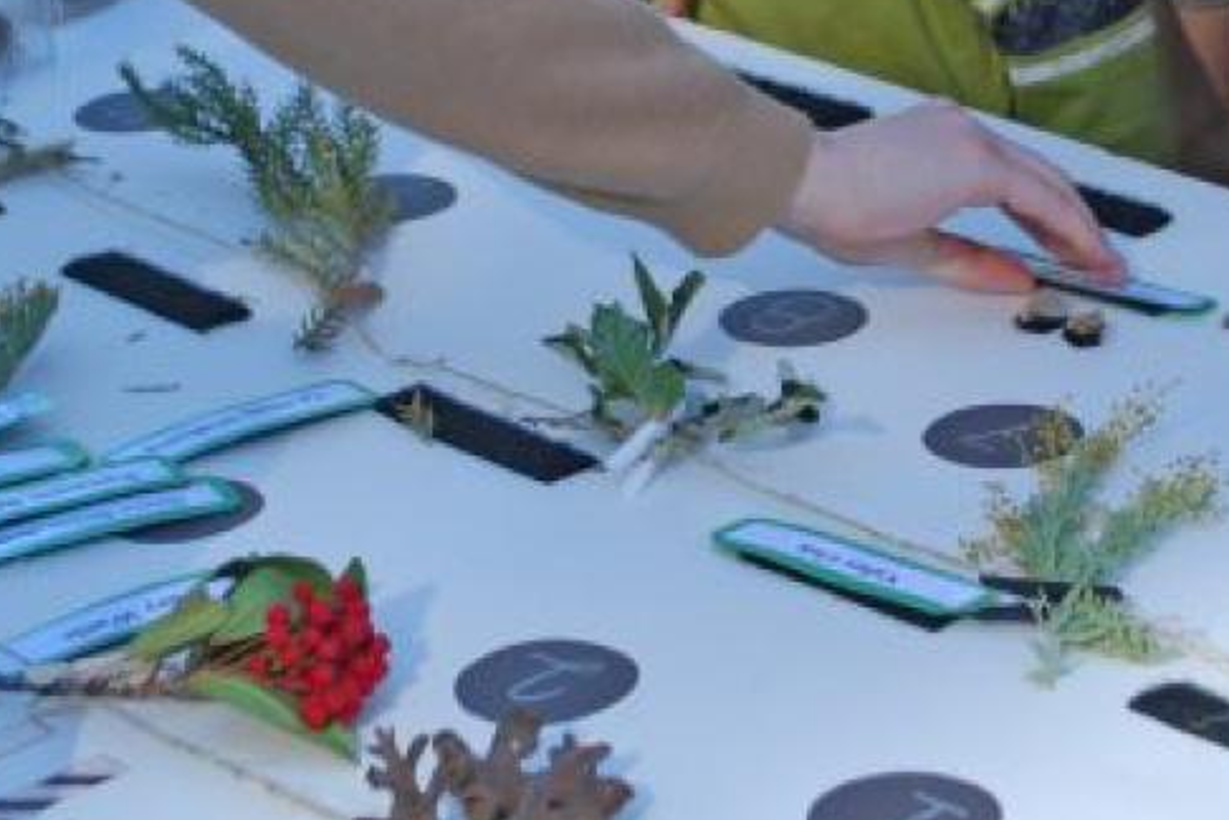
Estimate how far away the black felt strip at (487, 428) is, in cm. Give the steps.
Edges: (383, 396), (582, 475)
Real size ≈ 9.2 cm
Apparent size = √((582 - 383)² + (475 - 396)²) = 214 px
Focal length ≈ 3560 px
Distance = focal length × real size / apparent size = 3560 × 9.2 / 214 = 153.0 cm
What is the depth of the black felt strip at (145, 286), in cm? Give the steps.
Edges: (75, 257), (235, 324)
Real size ≈ 8.4 cm
Apparent size = √((235 - 75)² + (324 - 257)²) = 173 px
Distance = focal length × real size / apparent size = 3560 × 8.4 / 173 = 172.9 cm
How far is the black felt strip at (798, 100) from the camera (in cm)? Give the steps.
Edges: (740, 77), (873, 115)
Real size ≈ 7.6 cm
Apparent size = √((873 - 740)² + (115 - 77)²) = 138 px
Distance = focal length × real size / apparent size = 3560 × 7.6 / 138 = 196.1 cm
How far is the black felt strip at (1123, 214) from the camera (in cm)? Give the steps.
Edges: (1077, 193), (1172, 221)
Real size ≈ 4.9 cm
Apparent size = √((1172 - 1077)² + (221 - 193)²) = 99 px
Distance = focal length × real size / apparent size = 3560 × 4.9 / 99 = 176.2 cm
